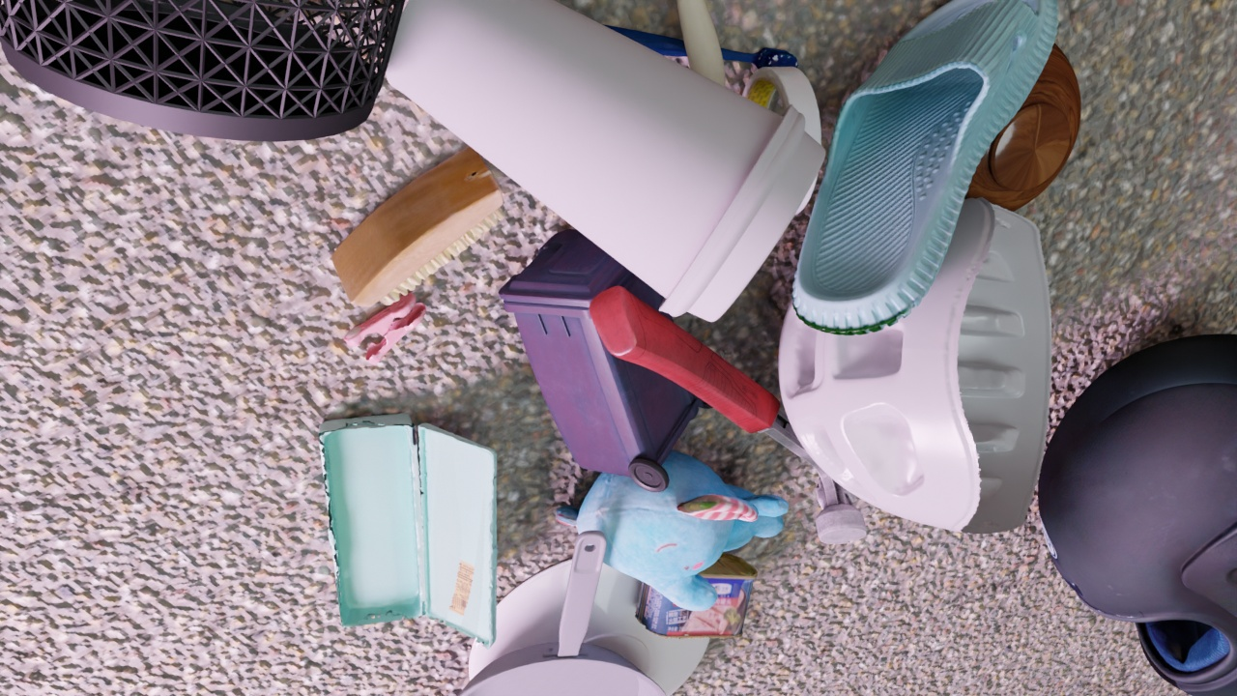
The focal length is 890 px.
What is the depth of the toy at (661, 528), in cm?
68.2
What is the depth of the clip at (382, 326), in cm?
59.9
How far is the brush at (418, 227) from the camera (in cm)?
55.8
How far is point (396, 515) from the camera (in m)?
0.637
